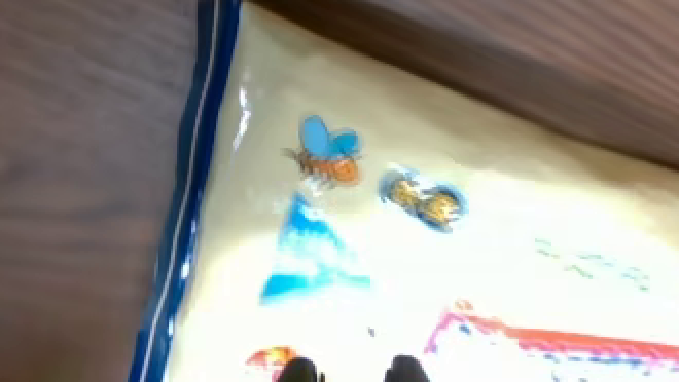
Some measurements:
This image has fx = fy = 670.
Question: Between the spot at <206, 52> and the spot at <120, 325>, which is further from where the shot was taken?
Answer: the spot at <120, 325>

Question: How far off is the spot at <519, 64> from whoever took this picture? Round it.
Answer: 16 centimetres

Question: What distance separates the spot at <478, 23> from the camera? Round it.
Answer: 15 centimetres

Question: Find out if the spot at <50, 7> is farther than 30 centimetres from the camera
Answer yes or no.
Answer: no

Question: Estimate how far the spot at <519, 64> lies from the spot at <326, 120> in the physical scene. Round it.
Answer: 5 centimetres

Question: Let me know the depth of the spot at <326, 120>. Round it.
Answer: 14 centimetres

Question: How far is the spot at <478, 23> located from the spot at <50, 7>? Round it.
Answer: 10 centimetres

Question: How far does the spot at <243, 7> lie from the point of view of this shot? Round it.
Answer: 15 centimetres

